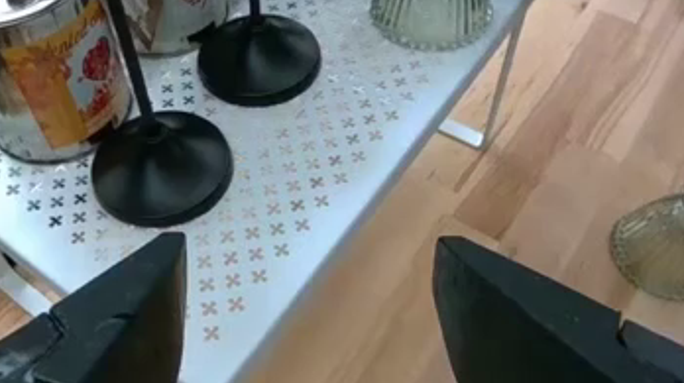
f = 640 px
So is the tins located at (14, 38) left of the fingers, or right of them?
Left, I think.
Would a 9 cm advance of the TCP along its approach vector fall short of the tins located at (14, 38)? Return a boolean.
true
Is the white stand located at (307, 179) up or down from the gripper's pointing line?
Move the gripper down.
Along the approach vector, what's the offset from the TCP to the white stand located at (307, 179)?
0.190 m along the approach axis.
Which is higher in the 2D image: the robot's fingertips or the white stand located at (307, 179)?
The white stand located at (307, 179) is higher in the 2D image.
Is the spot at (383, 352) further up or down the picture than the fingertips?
The spot at (383, 352) is further down in the picture.
